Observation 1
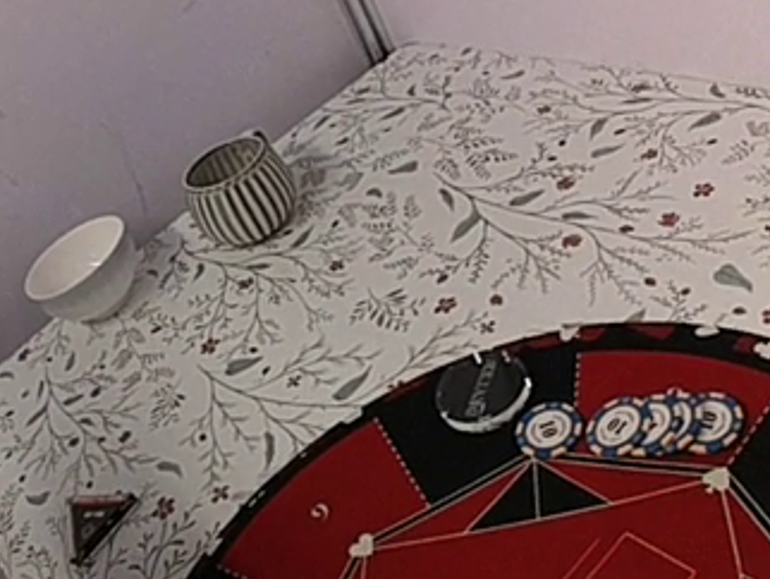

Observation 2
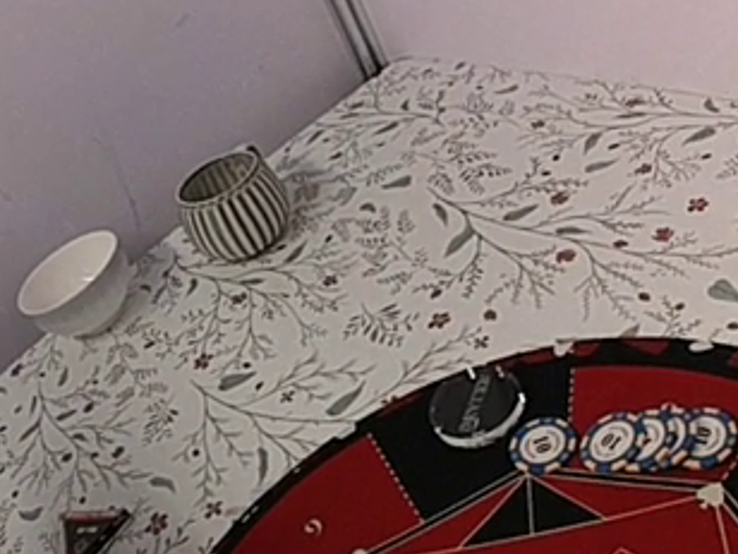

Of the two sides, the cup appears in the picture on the left.
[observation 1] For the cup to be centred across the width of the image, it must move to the right.
